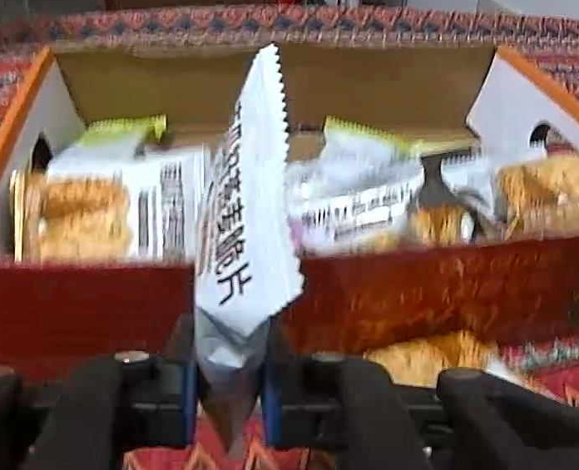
what is distance of pixel column 134, row 347 to the camera
Measure in cm. Answer in JSON.
=> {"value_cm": 23.1}
Estimate depth: pixel column 298, row 432. Measure in cm. Answer in JSON.
=> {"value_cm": 10.3}
Is pixel column 434, row 96 further back in the scene than pixel column 466, row 398? Answer in JSON.
=> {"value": true}
In this picture, how far from the camera is pixel column 457, row 401? Measure in cm. Answer in JSON.
=> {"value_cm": 9.1}
